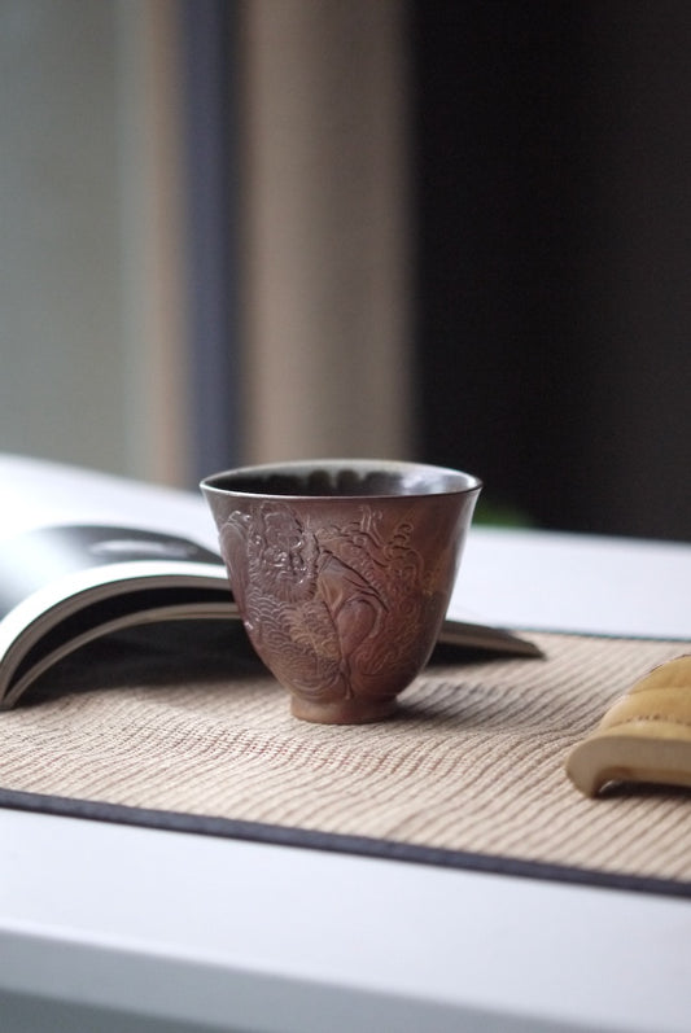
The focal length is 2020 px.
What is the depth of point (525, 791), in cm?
48.5
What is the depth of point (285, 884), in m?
0.443
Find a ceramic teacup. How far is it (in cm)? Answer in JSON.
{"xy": [341, 573], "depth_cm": 52.0}
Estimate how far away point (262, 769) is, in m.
0.501
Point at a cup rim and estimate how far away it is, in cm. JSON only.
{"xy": [337, 465], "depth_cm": 57.1}
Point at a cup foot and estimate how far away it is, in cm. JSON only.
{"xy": [342, 710], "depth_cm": 53.6}
